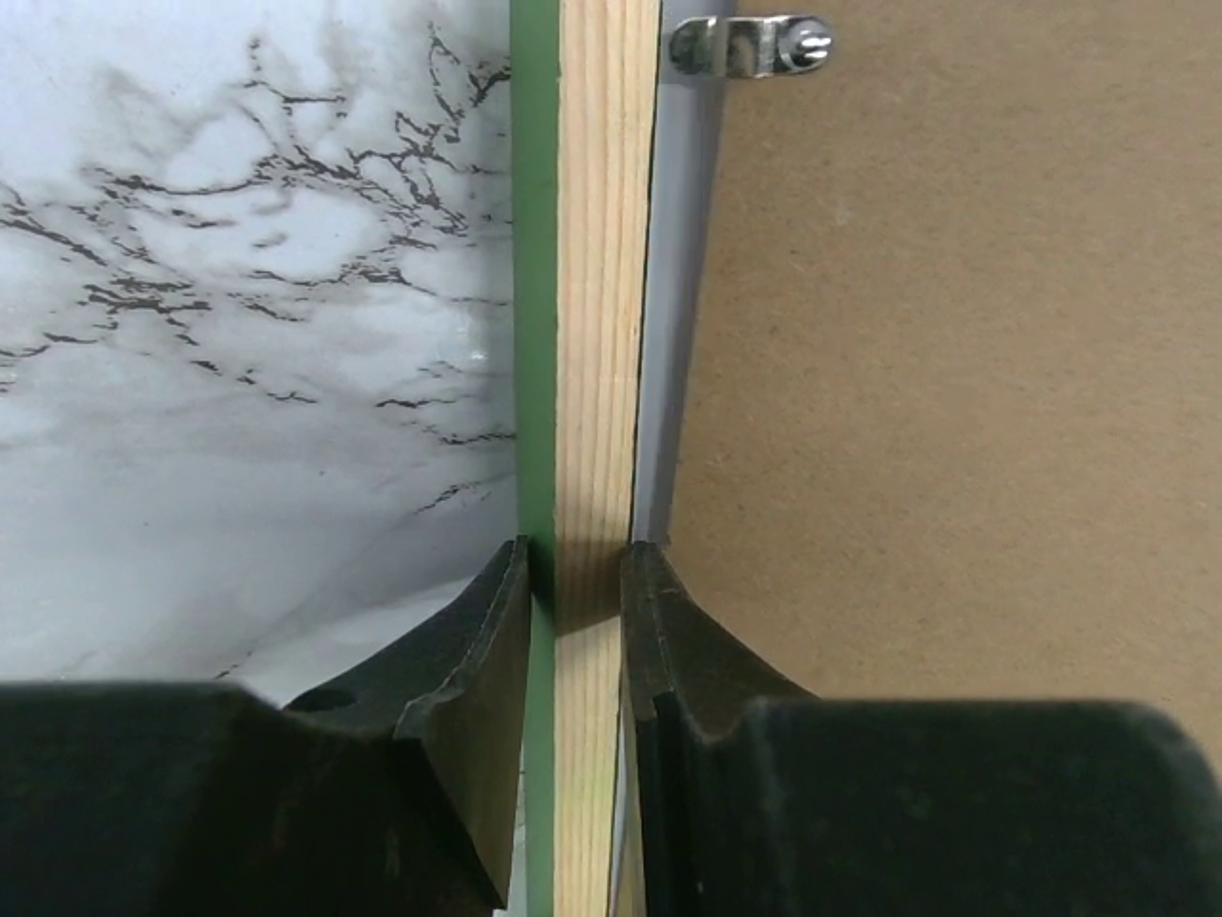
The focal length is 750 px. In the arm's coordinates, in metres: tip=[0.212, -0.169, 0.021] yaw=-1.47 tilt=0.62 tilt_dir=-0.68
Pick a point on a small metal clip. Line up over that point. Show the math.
Small metal clip: pixel (711, 46)
Going straight down, the gripper lands at: (584, 561)
Offset right in the image ≈ 0.025 m
Offset up in the image ≈ 0.091 m
Image right, in the arm's axes = (cos(yaw), sin(yaw)) = (cos(-1.47), sin(-1.47)) = (0.101, -0.995)
Image up, in the arm's axes = (-sin(yaw), cos(yaw)) = (0.995, 0.101)
Move = offset right · image right + offset up · image up = 0.025 · (0.101, -0.995) + 0.091 · (0.995, 0.101) = (0.093, -0.016) m
Goal = tip + move = (0.212, -0.169) + (0.093, -0.016) = (0.305, -0.185) m
Length of the move = √(0.093² + (-0.016)²) = 0.094 m
Lined up already (within 0.02 m)? 0.094 ≥ 0.02, so no
